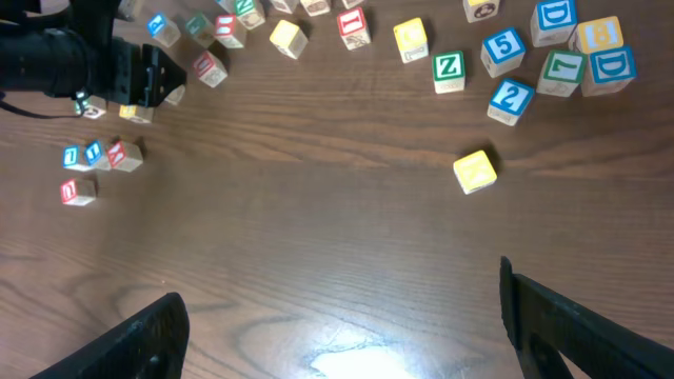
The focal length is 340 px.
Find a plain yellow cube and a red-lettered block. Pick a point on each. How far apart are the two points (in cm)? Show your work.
Plain yellow cube: at (474, 168), depth ≈ 32.1 cm
Red-lettered block: at (124, 156), depth ≈ 47.2 cm
Offset in the image plane ≈ 42.4 cm
Depth offset = 47.2 - 32.1 = 15.1 cm
Total distance = √(offset in the image plane² + depth offset²) = √(42.4² + 15.1²) = 45.0 cm
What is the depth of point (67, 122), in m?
0.571
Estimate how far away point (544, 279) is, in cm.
31.5
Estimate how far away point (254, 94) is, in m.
0.454
